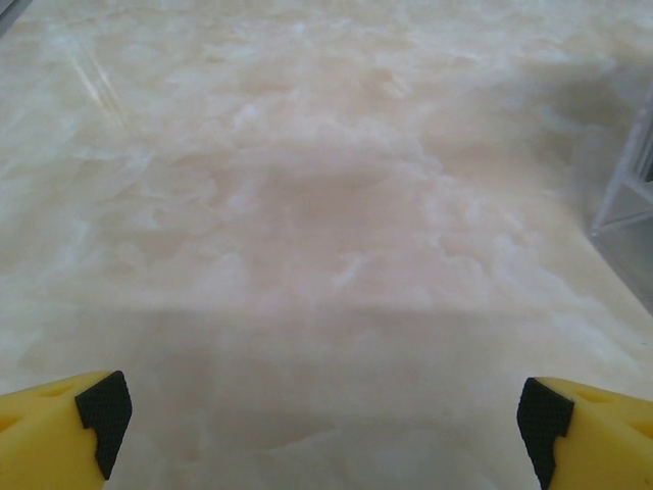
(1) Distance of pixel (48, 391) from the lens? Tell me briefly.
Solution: From where the picture was taken, pixel (48, 391) is about 7.9 centimeters away.
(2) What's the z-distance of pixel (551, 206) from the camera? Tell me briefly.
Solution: From the lens, pixel (551, 206) is about 17.1 centimeters away.
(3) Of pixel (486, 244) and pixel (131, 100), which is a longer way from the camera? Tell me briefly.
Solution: Checking pixel (486, 244) against pixel (131, 100), the farther from the camera turns out to be pixel (131, 100).
